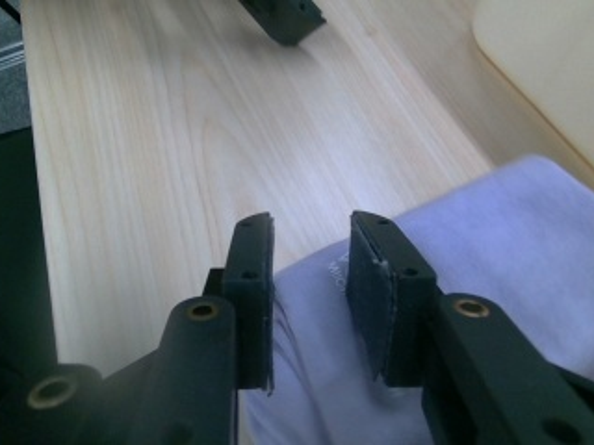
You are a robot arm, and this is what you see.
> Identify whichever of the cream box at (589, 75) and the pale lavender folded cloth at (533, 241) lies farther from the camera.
the cream box
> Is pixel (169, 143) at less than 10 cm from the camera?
no
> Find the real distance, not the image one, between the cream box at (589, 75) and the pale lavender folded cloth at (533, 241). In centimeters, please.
approximately 6.2 cm
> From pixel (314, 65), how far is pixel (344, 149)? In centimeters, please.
approximately 4.4 cm
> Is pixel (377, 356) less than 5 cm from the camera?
no
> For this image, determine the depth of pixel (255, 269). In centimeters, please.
approximately 7.5 cm
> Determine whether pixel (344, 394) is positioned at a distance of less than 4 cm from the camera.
no
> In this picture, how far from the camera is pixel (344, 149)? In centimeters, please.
approximately 15.1 cm
